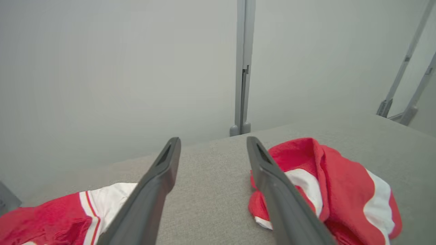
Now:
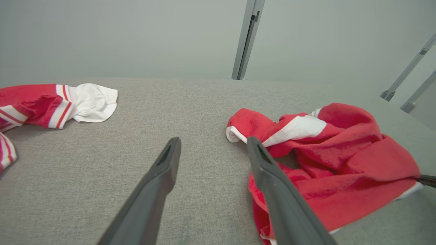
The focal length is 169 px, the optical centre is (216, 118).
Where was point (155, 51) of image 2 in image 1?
[161, 120]
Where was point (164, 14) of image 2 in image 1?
[164, 88]
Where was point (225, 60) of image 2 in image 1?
[226, 112]
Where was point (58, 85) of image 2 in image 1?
[81, 194]
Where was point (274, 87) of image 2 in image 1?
[283, 138]
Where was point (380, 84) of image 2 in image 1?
[376, 96]
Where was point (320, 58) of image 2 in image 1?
[313, 89]
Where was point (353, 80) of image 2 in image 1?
[350, 100]
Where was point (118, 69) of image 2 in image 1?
[127, 143]
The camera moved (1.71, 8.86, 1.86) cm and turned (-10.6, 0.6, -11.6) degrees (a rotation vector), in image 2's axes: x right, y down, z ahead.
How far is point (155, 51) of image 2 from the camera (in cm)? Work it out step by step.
In image 1: (161, 120)
Lens distortion: small
Without the rotation = (161, 120) rotated by (10.6, -0.6, 11.6) degrees = (162, 77)
Parallax in y = 77 − 51 = 26 px
Pixels from centre = 77 − 118 = -41 px
Depth = (focal length × move down − pixels from centre × move ahead) / parallax = (169 × 8.86 − (-41) × 1.86) / 26 = (1497.34 − (-76.26)) / 26 = 1573.6 / 26 = 60.5 cm
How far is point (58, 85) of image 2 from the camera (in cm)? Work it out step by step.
In image 1: (81, 194)
Lens distortion: too large to triangulate
Depth by eye ≈ 28.2 cm
